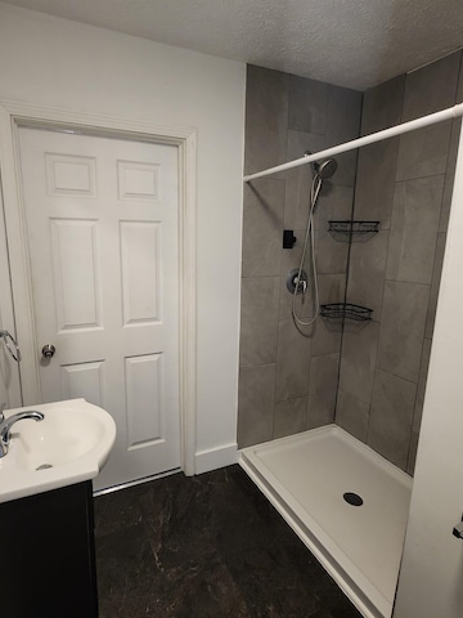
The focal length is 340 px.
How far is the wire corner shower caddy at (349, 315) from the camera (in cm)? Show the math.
Endpoints: (319, 313), (373, 313)
Real size: about 36.3 cm
Size in the image = 373 - 319 = 54 px
Distance from the camera = focal length * real size / size in the image = 340 * 36.3 / 54 = 228.6 cm
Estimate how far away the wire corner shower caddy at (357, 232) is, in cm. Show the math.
Endpoints: (327, 230), (379, 230)
Real size: about 33.7 cm
Size in the image = 379 - 327 = 52 px
Distance from the camera = focal length * real size / size in the image = 340 * 33.7 / 52 = 220.3 cm
